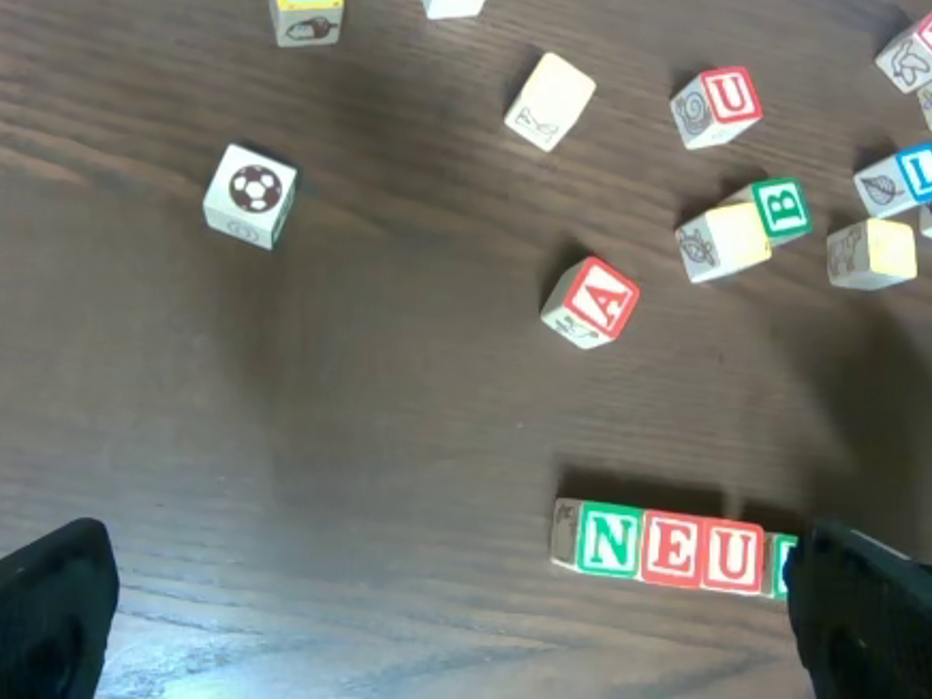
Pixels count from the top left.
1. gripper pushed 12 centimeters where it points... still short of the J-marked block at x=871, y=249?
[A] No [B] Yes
[B] Yes
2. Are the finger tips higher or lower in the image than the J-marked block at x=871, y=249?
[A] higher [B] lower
[B] lower
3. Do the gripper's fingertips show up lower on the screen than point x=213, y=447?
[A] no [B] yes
[B] yes
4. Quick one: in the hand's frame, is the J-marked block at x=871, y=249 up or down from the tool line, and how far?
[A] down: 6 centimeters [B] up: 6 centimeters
[A] down: 6 centimeters
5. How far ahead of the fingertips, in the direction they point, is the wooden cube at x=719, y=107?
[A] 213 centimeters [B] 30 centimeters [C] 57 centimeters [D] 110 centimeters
[B] 30 centimeters
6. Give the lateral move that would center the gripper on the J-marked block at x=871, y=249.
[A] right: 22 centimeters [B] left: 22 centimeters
[A] right: 22 centimeters
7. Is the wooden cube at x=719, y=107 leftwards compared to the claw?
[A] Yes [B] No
[B] No
